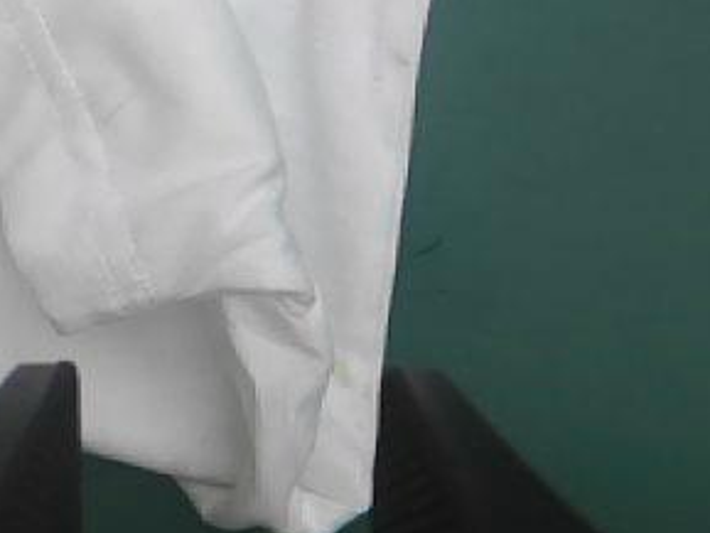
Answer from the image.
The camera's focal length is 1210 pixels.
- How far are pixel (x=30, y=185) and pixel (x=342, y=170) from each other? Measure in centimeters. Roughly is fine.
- Just about 7 centimeters.
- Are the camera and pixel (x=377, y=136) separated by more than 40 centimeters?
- Nope.
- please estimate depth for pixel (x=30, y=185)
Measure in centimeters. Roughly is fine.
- Looks like 26 centimeters.
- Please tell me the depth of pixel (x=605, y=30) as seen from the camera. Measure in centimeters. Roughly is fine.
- About 28 centimeters.
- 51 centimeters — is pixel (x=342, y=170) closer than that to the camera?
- Yep.
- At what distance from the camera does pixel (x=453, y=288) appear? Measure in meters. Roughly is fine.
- It's 0.29 meters away.
